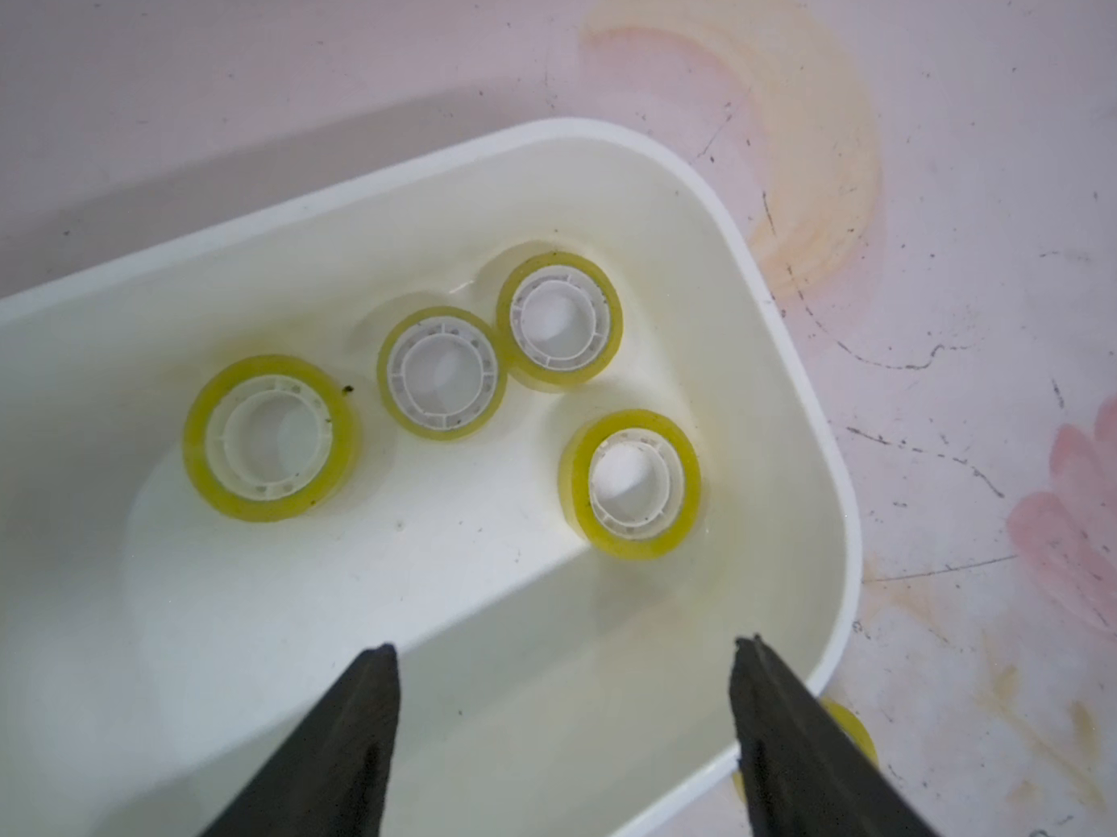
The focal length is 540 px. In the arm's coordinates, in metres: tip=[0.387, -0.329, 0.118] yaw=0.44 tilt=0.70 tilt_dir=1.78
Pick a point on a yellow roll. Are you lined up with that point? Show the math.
Yellow roll: pixel (270, 435)
Spot straight below the gripper: (513, 587)
Offset right in the image ≈ -0.082 m
Offset up in the image ≈ 0.047 m
Image right, in the arm's axes = (cos(yaw), sin(yaw)) = (cos(0.44), sin(0.44)) = (0.905, 0.426)
Image up, in the arm's axes = (-sin(yaw), cos(yaw)) = (-0.426, 0.905)
Move = offset right × image right + offset up × image up = -0.082 × (0.905, 0.426) + 0.047 × (-0.426, 0.905) = (-0.094, 0.008) m
Goal = tip + move = (0.387, -0.329) + (-0.094, 0.008) = (0.293, -0.321) m
Distance to move = √((-0.094)² + 0.008²) = 0.094 m
Lined up (within 0.02 m)? 0.094 ≥ 0.02, so no
